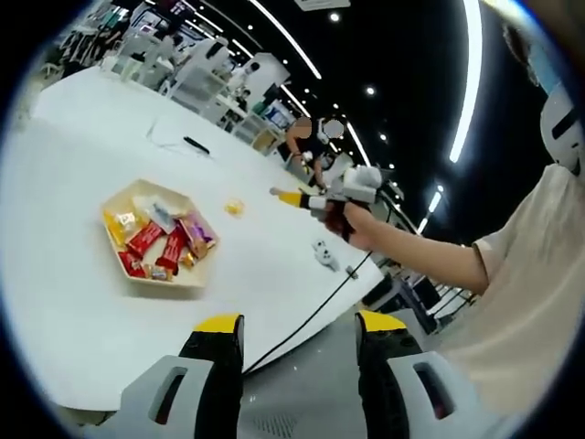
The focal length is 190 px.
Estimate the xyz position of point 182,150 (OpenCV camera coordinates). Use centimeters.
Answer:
(-35.4, -22.9, 49.9)

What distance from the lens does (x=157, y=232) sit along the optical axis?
0.240 metres

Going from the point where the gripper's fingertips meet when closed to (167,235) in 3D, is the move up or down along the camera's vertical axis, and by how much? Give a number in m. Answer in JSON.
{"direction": "up", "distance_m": 0.032}

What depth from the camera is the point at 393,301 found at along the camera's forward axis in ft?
8.690

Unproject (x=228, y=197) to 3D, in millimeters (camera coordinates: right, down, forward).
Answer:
(-197, -78, 536)

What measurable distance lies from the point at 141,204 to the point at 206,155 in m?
0.417

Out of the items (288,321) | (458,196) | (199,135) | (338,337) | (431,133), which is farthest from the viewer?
(458,196)

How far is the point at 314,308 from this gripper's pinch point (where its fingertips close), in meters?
0.381

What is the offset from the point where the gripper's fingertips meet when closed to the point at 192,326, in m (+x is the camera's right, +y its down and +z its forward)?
(-0.135, 0.086, 0.081)

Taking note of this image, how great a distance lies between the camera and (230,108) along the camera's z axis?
8.311 feet

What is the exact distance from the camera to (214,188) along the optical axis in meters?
0.505

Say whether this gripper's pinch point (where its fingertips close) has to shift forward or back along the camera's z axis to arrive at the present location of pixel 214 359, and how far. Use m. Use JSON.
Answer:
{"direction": "back", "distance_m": 0.066}

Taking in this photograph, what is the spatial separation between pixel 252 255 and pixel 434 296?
3.829m

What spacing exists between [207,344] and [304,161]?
170.2 cm

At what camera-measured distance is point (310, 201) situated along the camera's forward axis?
36.2 centimetres

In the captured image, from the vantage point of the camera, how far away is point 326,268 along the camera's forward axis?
0.728m

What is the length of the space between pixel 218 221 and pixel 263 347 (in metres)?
0.285

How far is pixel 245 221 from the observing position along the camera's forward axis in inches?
20.31

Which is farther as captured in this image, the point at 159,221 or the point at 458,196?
the point at 458,196

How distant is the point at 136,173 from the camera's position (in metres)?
0.288

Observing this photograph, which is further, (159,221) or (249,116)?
(249,116)

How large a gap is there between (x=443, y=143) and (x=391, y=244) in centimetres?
352.2

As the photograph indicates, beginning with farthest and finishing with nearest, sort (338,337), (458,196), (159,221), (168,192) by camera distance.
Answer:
(458,196)
(338,337)
(168,192)
(159,221)

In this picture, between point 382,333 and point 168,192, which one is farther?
point 168,192

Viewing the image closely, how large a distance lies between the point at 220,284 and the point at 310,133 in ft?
5.497

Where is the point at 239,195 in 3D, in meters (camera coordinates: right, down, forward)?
(-0.183, -0.092, 0.602)

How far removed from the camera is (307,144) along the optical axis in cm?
167.1
